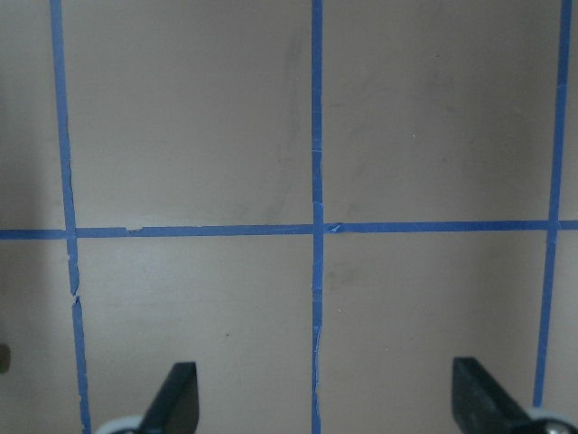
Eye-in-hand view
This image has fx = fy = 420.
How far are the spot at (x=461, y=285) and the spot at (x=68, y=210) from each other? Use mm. 400
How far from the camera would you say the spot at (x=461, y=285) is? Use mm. 429
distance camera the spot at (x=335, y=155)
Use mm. 407
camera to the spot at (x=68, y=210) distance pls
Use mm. 409
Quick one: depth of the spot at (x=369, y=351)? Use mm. 437
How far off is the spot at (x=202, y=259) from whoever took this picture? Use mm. 419
